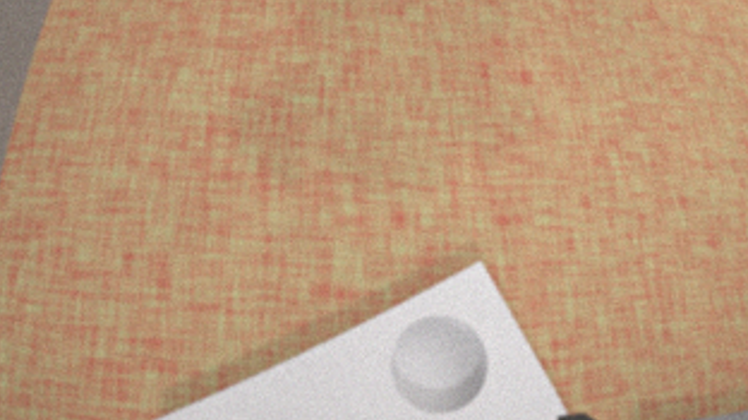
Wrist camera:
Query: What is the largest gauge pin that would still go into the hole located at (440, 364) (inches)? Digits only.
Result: 1.6
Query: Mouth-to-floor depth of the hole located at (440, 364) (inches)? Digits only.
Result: 0.5
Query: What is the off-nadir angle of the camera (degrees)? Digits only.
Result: 22
